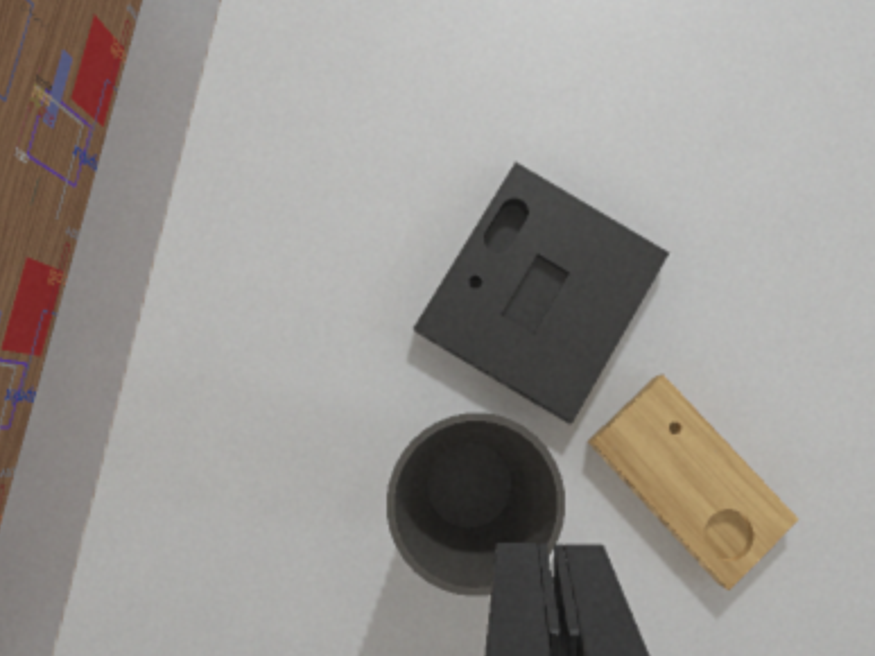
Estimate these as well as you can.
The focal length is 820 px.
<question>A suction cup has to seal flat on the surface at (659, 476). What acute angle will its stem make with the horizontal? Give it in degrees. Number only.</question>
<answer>90</answer>
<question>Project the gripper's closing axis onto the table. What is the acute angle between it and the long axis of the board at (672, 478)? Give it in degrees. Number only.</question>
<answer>46</answer>
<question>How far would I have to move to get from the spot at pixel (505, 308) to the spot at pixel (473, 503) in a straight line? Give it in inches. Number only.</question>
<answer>3.8</answer>
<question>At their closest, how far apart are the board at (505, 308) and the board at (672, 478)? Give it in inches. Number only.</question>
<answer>0.5</answer>
